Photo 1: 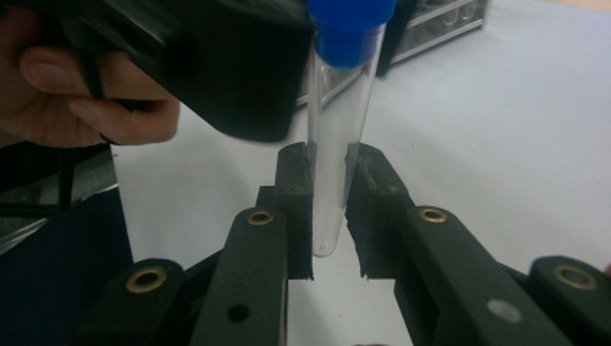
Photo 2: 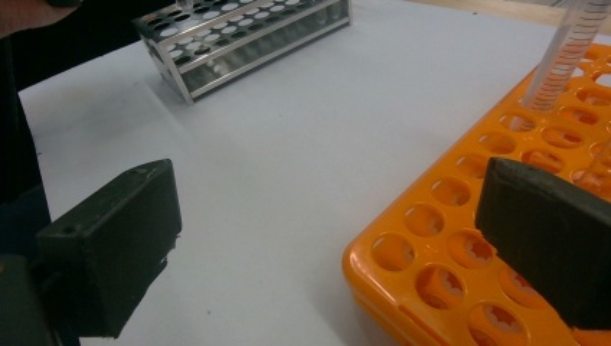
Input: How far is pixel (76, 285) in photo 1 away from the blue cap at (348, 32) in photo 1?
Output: 28.2cm
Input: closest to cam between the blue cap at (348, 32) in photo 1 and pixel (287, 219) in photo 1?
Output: The blue cap at (348, 32) in photo 1
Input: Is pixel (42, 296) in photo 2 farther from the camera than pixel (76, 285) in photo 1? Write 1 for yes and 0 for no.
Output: 0
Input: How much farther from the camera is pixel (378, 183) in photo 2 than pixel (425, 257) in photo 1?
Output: 16.4cm
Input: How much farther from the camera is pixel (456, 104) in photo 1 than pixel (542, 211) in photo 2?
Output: 19.6cm
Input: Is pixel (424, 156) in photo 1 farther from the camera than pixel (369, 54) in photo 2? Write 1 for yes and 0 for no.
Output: 0
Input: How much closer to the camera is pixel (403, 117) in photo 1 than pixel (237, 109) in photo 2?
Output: 6.5cm
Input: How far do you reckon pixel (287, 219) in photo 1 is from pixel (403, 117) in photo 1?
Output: 21.2cm
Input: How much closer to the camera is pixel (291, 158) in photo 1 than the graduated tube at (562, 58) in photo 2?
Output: 7.0cm
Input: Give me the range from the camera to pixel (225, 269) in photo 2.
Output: 20.1cm
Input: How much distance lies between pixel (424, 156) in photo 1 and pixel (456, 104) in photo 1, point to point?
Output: 6.9cm
